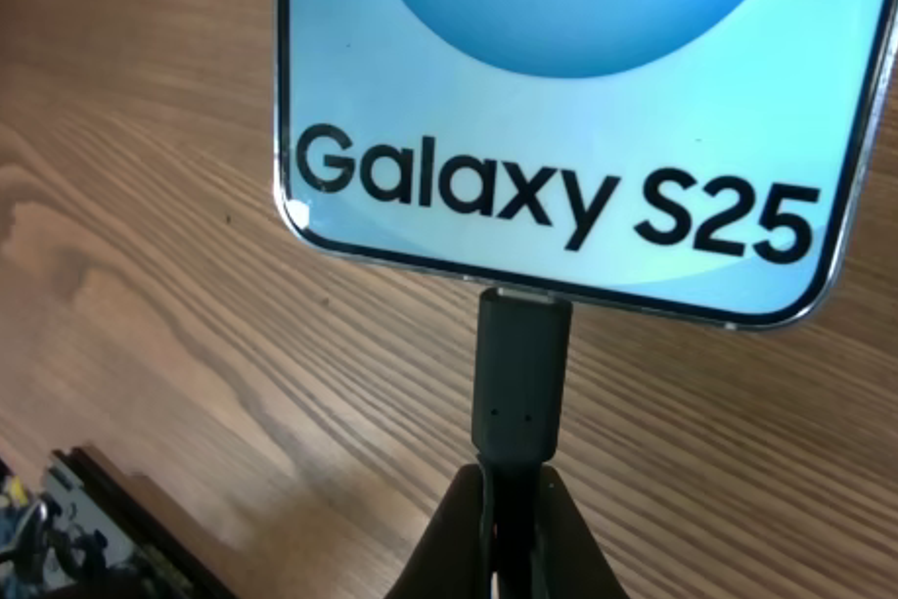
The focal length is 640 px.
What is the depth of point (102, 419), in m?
0.451
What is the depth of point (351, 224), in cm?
8.3
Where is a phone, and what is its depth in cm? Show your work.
Pixel: (583, 81)
Endpoints: (276, 120), (877, 120)
Span in pixels = 877 - 276 = 601 px
Actual span ~ 7.0 cm
Depth = focal length * actual span / span in pixels = 640 * 7.0 / 601 = 7.5 cm
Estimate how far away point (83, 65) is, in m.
0.518
